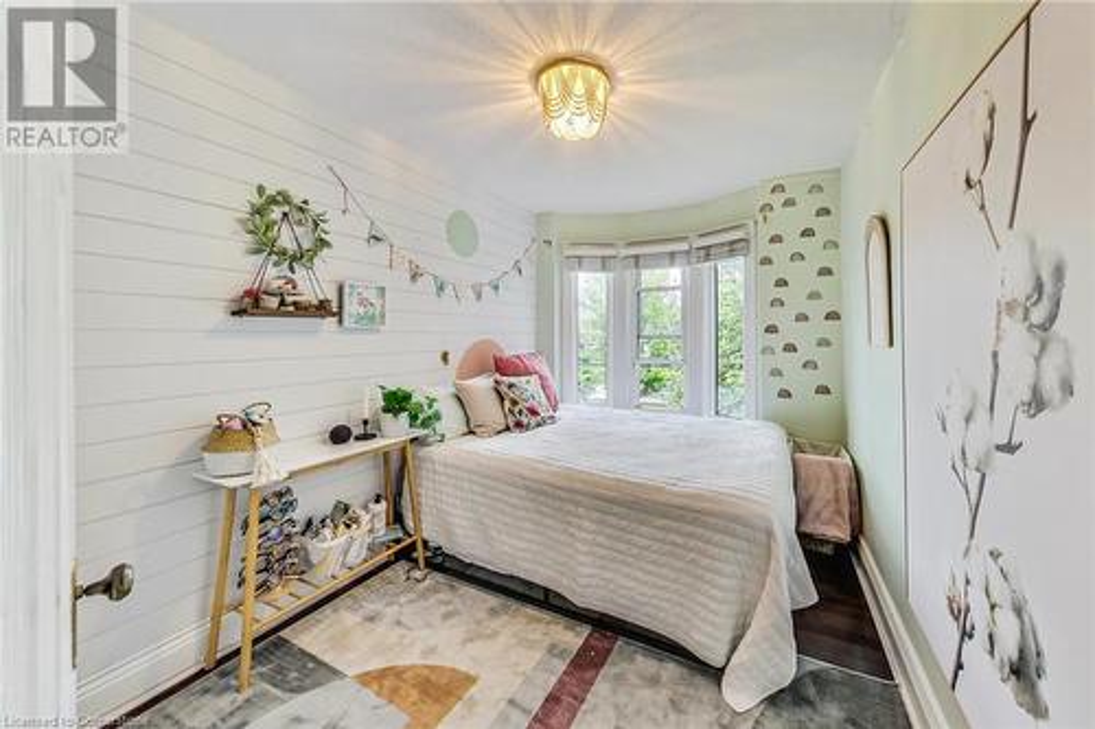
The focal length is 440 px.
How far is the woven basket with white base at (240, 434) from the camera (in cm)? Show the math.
Opposite edges: (204, 439), (279, 439)
Real size ≈ 28.4 cm
Size in the image = 279 - 204 = 75 px
Distance = focal length * real size / size in the image = 440 * 28.4 / 75 = 166.6 cm
